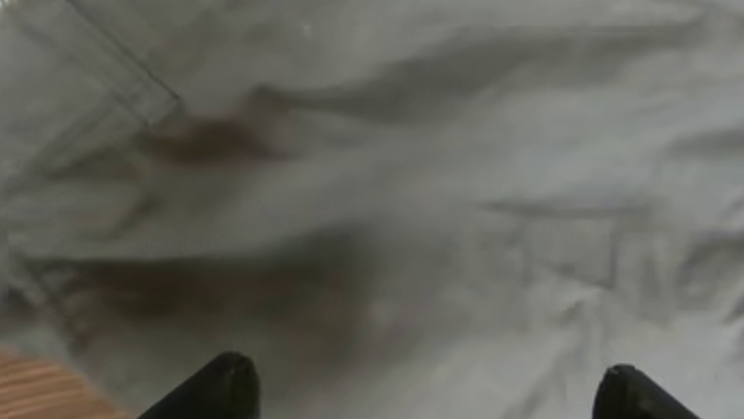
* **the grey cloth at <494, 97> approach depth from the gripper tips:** 143 mm
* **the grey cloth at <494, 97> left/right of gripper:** Right
